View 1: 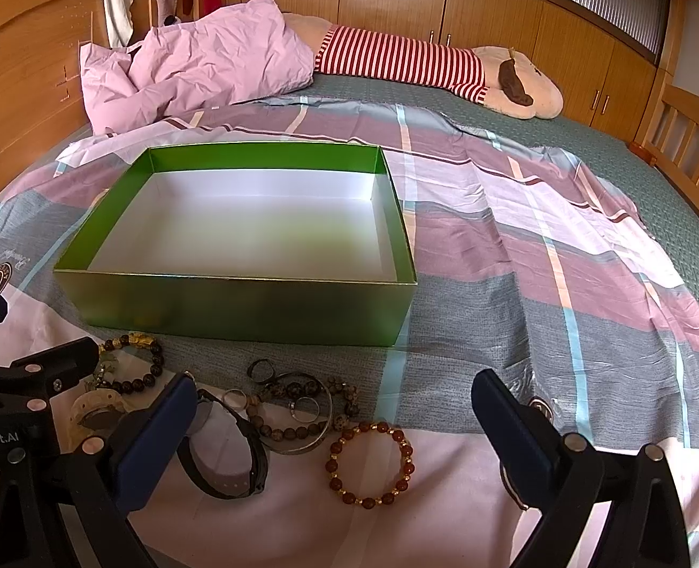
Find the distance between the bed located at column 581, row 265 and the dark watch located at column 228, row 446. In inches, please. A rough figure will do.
17

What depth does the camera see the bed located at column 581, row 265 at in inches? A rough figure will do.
14

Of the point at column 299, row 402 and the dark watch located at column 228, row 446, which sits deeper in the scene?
point at column 299, row 402

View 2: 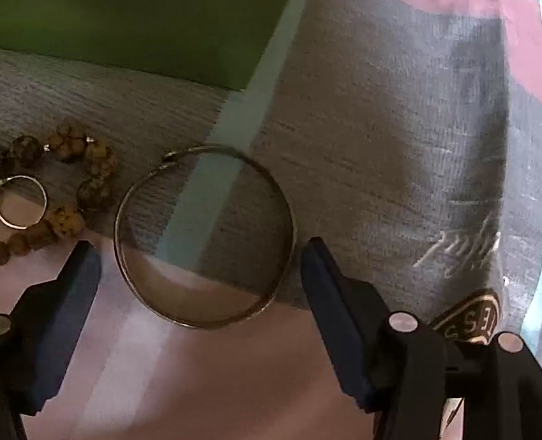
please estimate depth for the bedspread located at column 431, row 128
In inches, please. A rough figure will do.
6

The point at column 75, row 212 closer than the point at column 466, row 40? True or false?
true

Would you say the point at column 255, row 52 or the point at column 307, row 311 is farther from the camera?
point at column 307, row 311

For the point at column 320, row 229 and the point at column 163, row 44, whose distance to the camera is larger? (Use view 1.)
point at column 163, row 44

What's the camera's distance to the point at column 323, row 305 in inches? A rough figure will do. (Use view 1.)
8

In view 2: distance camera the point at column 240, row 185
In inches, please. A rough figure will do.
5

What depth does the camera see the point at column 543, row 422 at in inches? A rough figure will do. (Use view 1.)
3

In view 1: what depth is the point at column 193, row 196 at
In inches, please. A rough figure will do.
14

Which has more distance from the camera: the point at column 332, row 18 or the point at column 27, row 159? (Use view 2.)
point at column 332, row 18

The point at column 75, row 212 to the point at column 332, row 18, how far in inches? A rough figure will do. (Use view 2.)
5

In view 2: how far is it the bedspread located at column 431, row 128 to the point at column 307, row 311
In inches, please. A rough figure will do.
4

